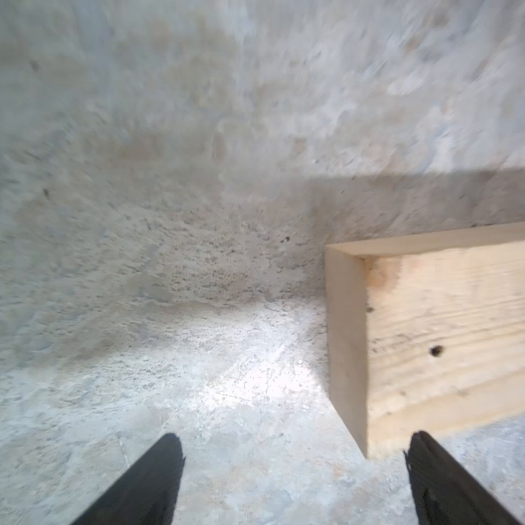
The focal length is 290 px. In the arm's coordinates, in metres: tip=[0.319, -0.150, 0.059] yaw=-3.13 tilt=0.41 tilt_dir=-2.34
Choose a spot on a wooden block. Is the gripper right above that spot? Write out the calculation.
Wooden block: pixel (441, 303)
Spot straight below the gripper: (269, 372)
Gap right in the image ≈ 0.057 m
Gap up in the image ≈ 0.037 m
Image right, in the arm's axes = (cos(yaw), sin(yaw)) = (cos(-3.13), sin(-3.13)) = (-1.000, -0.012)
Image up, in the arm's axes = (-sin(yaw), cos(yaw)) = (0.012, -1.000)
Move = gap right · image right + gap up · image up = 0.057 · (-1.000, -0.012) + 0.037 · (0.012, -1.000) = (-0.057, -0.038) m
Target = tip + move = (0.319, -0.150) + (-0.057, -0.038) = (0.262, -0.188) m
Length of the move = √((-0.057)² + (-0.038)²) = 0.069 m
Lined up (within 0.02 m)? 0.069 ≥ 0.02, so no
